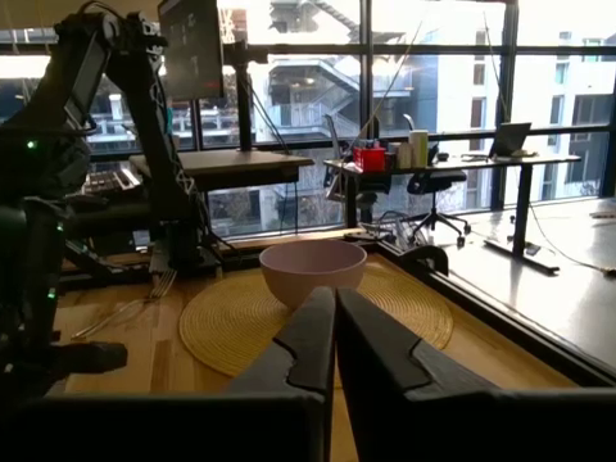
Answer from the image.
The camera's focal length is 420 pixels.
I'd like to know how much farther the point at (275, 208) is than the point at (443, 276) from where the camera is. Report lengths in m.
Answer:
2.95
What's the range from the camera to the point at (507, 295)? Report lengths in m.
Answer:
2.51
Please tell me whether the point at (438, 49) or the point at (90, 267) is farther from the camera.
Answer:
point at (438, 49)
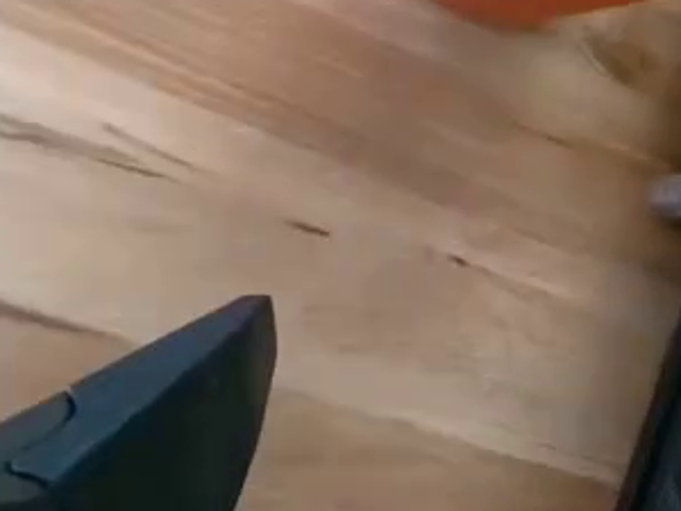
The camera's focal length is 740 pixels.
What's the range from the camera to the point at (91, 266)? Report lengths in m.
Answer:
0.18
